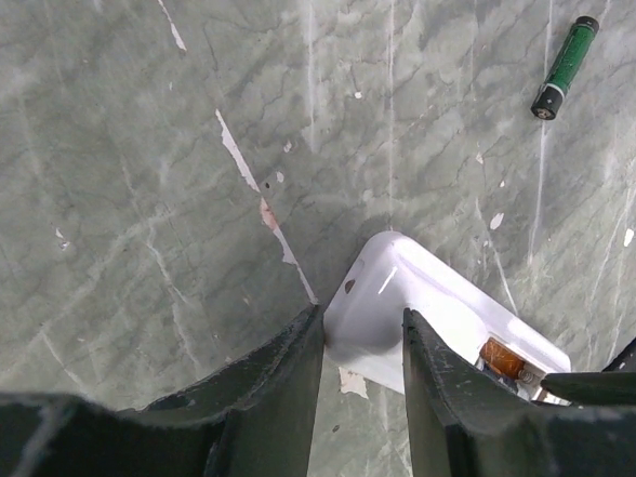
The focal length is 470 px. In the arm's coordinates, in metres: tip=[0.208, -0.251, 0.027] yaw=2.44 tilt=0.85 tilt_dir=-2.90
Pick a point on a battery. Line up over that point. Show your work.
Battery: at (584, 27)
Where the gripper would land: (360, 316)
Offset right in the picture ≈ 0.106 m
Offset up in the picture ≈ 0.101 m
Picture right, in the arm's axes = (cos(yaw), sin(yaw)) = (cos(2.44), sin(2.44)) = (-0.764, 0.645)
Picture up, in the arm's axes = (-sin(yaw), cos(yaw)) = (-0.645, -0.764)
Move = offset right * picture right + offset up * picture up = 0.106 * (-0.764, 0.645) + 0.101 * (-0.645, -0.764) = (-0.146, -0.009) m
Goal = tip + move = (0.208, -0.251) + (-0.146, -0.009) = (0.062, -0.260) m
Length of the move = sqrt((-0.146)^2 + (-0.009)^2) = 0.146 m
Lined up before moving (within 0.02 m)? 0.146 >= 0.02, so no
